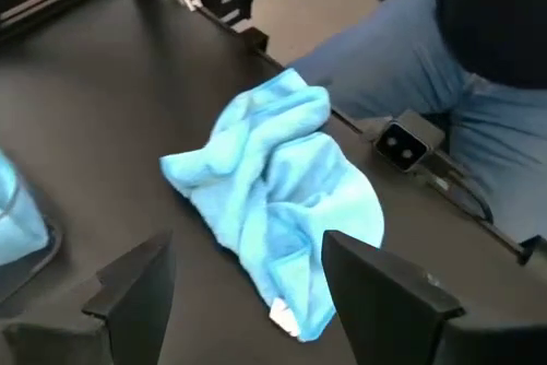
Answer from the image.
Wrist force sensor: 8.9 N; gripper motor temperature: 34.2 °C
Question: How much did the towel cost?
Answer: I can't tell its price from the photo.

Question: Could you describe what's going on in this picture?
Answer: A light blue towel lies on a dark surface, with two black gripper jaws reaching in from the bottom of the view. Someone in blue jeans is at the upper right, near a small dark device with a cable at the edge of the surface.

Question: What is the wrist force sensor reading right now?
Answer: 8.9 N

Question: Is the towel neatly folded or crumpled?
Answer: Crumpled

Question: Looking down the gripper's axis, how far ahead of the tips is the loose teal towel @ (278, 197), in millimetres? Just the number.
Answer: 191

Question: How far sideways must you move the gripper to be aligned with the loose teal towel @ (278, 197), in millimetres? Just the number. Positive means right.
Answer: 39

